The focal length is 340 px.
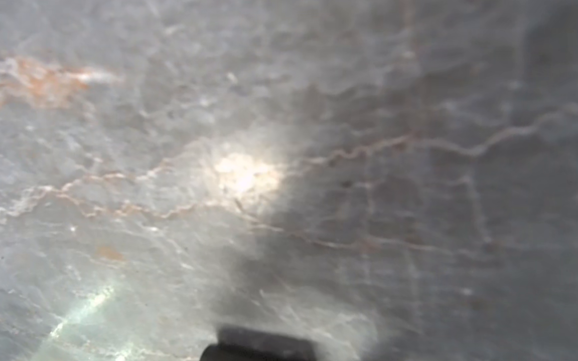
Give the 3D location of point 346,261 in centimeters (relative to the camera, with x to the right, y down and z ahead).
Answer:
(1.2, 1.6, 7.3)

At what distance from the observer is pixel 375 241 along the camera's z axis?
6.8 centimetres

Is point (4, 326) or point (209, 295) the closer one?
point (209, 295)

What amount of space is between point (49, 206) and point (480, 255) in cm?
11.6

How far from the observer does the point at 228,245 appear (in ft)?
0.27

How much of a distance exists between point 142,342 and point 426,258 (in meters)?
0.11

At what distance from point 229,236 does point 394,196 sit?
3.9 cm

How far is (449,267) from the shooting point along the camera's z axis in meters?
0.07

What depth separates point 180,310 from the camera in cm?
10.3

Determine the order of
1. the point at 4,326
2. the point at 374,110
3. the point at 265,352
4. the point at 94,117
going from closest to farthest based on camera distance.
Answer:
the point at 374,110, the point at 94,117, the point at 265,352, the point at 4,326

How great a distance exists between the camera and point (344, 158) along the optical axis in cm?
6.2

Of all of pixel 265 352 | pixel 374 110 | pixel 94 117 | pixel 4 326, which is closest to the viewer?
pixel 374 110

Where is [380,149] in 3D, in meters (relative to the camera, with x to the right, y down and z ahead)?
(0.015, -0.005, 0.060)

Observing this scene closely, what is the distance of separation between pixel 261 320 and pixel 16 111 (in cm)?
8.4

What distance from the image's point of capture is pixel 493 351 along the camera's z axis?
0.07 m

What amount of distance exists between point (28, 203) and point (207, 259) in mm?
68

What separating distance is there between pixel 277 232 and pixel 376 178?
25 mm

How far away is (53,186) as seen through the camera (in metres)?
0.10

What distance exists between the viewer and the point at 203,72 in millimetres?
63

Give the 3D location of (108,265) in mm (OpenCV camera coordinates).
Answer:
(-60, 26, 105)

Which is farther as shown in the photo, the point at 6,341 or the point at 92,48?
the point at 6,341

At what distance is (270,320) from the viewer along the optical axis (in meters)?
0.09
